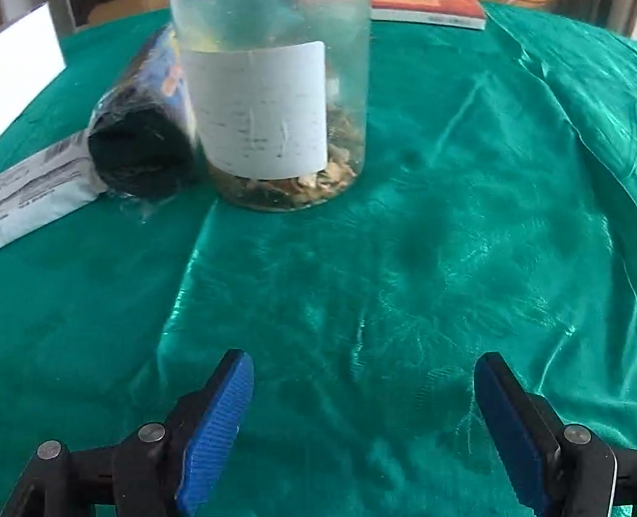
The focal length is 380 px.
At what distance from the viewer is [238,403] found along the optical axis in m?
0.102

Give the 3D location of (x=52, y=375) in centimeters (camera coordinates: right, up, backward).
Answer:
(-11.7, -5.0, -13.0)

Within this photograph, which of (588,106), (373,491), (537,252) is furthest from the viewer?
(588,106)

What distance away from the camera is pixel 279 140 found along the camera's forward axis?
0.477ft

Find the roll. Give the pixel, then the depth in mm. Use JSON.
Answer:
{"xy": [143, 138], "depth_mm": 159}

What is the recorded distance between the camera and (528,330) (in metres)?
0.128

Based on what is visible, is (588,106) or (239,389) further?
(588,106)

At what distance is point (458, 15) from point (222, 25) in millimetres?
337

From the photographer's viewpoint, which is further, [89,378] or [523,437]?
[89,378]

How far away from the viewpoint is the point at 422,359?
0.126 m

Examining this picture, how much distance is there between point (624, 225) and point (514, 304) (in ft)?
0.300

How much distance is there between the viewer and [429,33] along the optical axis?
32.3 cm

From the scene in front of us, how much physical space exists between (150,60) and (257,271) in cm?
11.3

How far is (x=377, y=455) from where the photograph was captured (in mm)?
107

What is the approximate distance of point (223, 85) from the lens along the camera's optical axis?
0.418 feet

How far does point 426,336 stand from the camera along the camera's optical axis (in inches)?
5.17

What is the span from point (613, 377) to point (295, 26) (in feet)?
0.572

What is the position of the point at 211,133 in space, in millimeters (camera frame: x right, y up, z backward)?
(-45, 51, -148)
